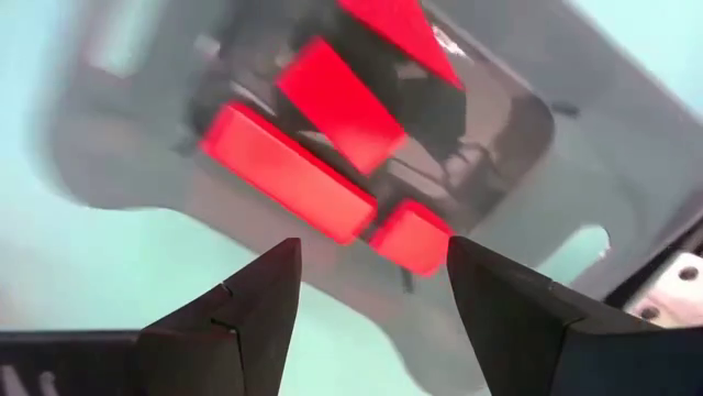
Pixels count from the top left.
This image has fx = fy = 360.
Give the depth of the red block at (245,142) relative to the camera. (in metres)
About 0.180 m.
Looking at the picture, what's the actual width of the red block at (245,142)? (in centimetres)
Something like 3.1 cm.
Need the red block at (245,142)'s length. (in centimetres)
Maybe 9.4 cm.
